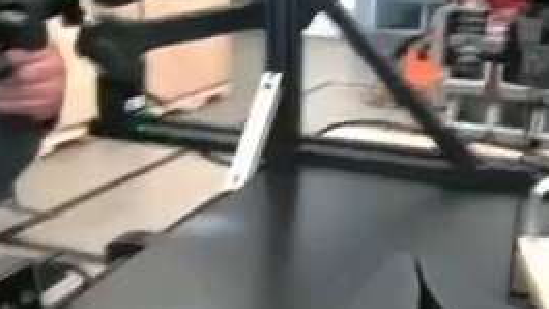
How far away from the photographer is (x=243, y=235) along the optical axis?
0.594 meters

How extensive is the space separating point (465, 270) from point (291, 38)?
0.345 meters

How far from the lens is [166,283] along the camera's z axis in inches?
20.11

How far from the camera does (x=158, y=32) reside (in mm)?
857

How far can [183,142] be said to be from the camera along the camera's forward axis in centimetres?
85.7

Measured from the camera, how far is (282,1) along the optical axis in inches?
29.19

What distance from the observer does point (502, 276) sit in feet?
1.677

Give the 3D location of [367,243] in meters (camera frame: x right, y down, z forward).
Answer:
(0.082, 0.077, 0.577)

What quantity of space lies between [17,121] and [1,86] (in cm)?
4.3

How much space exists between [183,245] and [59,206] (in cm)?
245.7

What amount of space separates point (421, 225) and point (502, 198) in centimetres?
12.1

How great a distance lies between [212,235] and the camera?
23.37 inches

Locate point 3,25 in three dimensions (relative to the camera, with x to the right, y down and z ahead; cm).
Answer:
(-27.0, -12.9, 71.0)

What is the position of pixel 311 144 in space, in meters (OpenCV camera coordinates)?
(0.047, -0.012, 0.815)

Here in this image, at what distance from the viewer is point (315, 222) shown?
625 millimetres

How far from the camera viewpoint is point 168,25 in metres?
0.858

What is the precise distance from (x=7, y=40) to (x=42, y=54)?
1.40 inches
